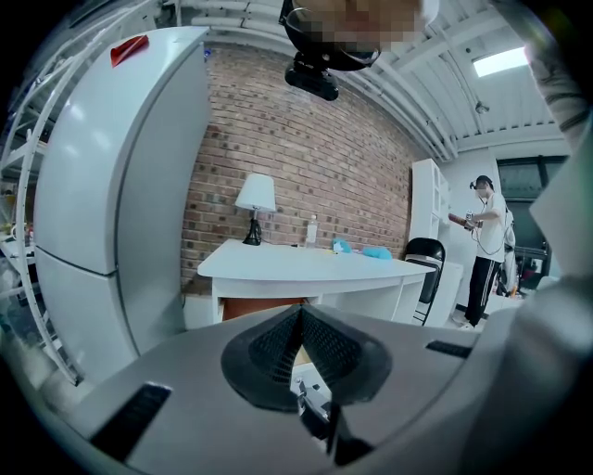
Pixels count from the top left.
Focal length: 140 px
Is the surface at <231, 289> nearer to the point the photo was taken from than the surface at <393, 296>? yes
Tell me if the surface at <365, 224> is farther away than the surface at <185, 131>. yes
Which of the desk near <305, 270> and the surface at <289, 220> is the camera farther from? the surface at <289, 220>
